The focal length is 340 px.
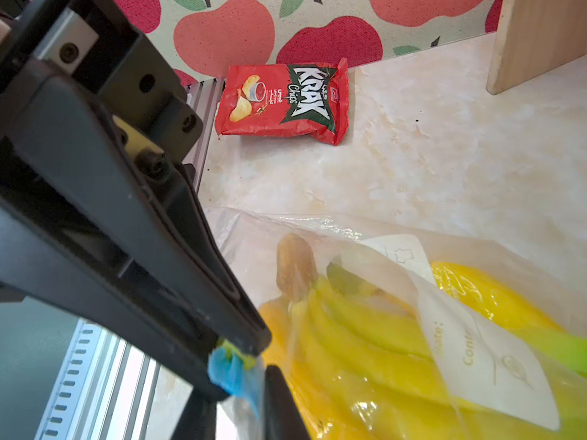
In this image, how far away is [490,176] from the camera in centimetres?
39.1

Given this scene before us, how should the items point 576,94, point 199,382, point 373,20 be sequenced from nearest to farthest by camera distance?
point 199,382 → point 576,94 → point 373,20

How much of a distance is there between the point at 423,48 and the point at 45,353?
0.713m

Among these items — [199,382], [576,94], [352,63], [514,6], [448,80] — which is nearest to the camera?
[199,382]

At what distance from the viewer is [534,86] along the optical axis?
44.4cm

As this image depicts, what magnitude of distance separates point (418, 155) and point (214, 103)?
0.358 meters

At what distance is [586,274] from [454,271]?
101mm

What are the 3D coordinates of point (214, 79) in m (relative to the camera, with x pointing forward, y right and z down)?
(0.634, -0.157, -0.263)

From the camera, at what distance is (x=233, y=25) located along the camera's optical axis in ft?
1.806

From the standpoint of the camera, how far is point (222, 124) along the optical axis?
1.556 ft

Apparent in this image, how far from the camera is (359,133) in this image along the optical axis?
1.530 ft

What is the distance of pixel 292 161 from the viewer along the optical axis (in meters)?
0.468

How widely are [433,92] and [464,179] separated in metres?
0.143

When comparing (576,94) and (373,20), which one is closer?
(576,94)

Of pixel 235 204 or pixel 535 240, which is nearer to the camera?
pixel 535 240

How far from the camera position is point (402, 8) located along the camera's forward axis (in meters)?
0.545

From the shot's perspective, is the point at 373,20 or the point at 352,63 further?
the point at 352,63

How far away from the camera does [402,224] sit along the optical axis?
38.2 centimetres

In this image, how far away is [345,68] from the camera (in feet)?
1.717

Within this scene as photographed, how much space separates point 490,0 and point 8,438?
2.749 ft

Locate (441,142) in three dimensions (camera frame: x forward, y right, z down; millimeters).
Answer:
(429, 170, -87)

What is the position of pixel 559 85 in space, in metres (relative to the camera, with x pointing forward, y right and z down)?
(0.437, 0.300, -0.148)

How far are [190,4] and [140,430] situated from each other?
56.7 cm
